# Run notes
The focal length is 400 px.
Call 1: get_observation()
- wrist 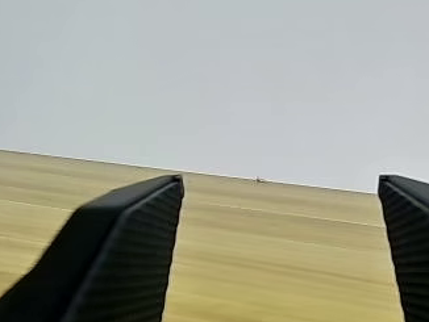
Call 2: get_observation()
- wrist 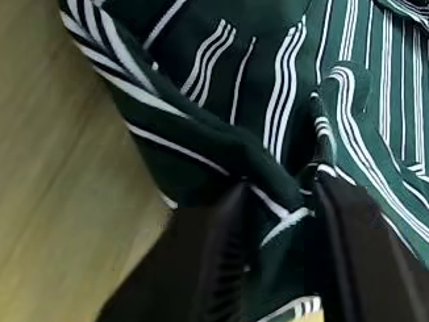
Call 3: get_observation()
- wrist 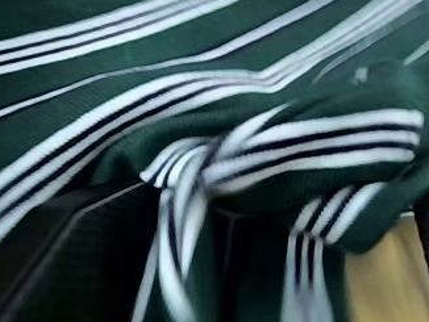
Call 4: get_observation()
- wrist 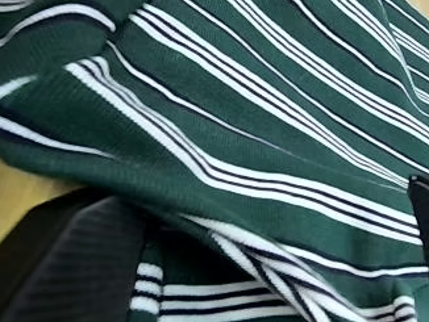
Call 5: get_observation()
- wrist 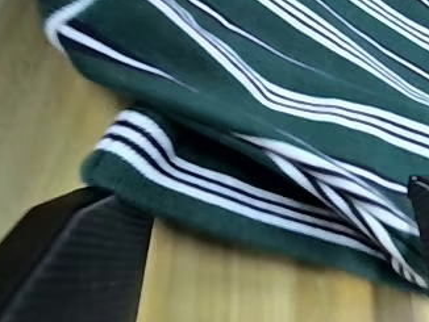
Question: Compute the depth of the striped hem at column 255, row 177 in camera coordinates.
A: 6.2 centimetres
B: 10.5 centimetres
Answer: B

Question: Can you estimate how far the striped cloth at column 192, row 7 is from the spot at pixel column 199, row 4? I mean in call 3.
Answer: 0.3 centimetres

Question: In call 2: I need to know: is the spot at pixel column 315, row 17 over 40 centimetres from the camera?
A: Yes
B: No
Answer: B

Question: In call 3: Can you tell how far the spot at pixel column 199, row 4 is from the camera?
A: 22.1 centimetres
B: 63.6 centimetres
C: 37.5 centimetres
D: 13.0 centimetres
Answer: D

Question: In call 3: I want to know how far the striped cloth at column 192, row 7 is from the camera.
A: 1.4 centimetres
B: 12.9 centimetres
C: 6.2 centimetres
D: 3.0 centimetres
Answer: B

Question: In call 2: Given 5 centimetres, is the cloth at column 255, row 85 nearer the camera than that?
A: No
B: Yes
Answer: A

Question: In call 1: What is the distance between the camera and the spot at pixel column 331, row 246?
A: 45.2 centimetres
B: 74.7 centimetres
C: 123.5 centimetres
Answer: A

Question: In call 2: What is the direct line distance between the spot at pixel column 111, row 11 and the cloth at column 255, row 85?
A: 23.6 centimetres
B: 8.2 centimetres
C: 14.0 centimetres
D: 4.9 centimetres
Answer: D

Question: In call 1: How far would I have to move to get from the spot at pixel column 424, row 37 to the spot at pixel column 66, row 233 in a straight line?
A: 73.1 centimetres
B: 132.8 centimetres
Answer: A

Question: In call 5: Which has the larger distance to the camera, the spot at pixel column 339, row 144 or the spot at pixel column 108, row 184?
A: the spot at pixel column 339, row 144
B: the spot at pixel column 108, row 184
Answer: A

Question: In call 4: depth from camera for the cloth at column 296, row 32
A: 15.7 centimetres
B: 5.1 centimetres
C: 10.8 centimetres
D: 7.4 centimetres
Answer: A

